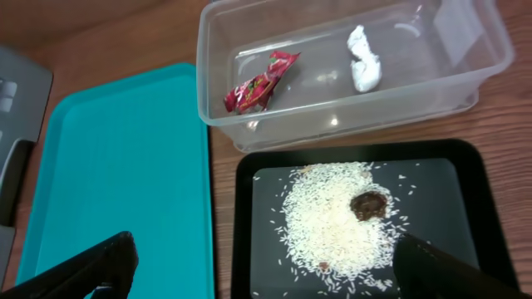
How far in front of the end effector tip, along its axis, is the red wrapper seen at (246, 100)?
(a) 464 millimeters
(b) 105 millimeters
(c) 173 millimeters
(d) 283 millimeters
d
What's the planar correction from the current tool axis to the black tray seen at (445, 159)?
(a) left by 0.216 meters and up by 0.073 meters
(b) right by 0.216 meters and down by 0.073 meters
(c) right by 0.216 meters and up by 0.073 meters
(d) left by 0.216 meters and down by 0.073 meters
b
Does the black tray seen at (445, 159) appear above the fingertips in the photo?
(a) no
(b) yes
b
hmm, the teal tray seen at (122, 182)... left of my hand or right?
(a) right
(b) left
b
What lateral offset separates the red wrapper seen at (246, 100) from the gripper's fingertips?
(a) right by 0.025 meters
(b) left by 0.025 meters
b
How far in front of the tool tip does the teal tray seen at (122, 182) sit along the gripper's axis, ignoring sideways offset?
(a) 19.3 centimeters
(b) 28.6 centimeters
b
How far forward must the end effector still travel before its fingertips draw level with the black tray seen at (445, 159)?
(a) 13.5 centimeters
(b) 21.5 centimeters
b
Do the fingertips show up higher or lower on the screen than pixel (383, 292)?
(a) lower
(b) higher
b
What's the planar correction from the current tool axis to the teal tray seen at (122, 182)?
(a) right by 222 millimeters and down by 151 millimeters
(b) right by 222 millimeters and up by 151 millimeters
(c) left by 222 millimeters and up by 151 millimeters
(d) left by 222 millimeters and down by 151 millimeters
d
